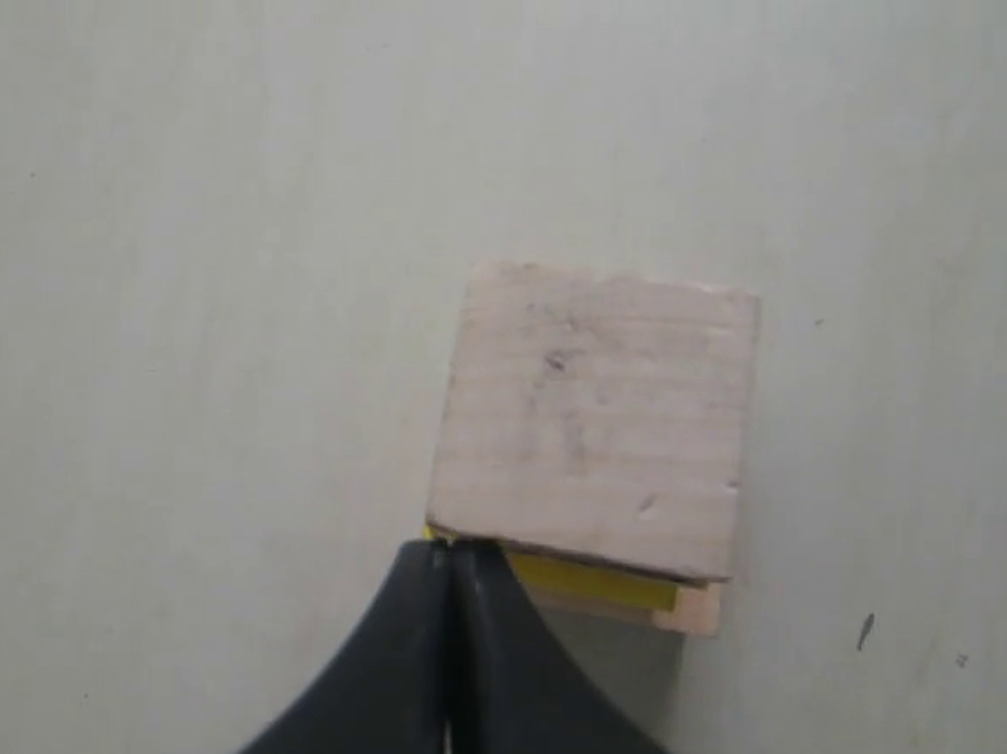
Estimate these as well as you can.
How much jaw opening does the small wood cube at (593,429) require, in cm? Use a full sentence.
Width-wise, the small wood cube at (593,429) comes in at 3.9 cm.
